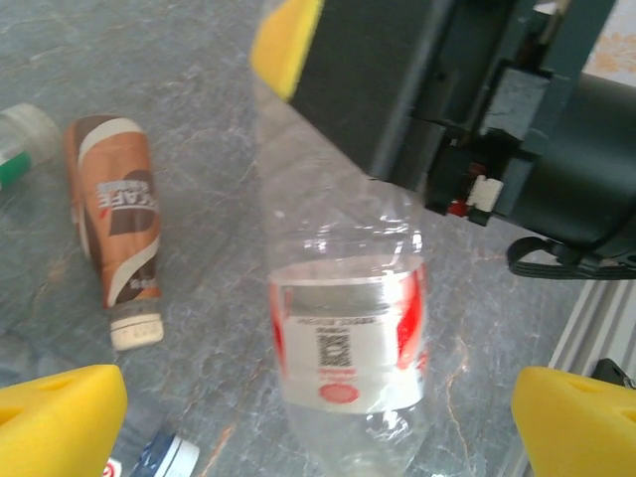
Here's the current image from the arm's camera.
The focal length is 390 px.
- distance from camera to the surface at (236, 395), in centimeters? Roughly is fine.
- 29 cm
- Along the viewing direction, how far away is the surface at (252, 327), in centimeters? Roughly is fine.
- 31 cm
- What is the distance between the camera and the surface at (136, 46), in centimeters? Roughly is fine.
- 40 cm
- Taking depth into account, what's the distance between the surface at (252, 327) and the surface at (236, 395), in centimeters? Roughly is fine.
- 5 cm
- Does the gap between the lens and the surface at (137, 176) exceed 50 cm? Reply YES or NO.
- NO
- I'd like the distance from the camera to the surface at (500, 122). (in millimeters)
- 103 mm
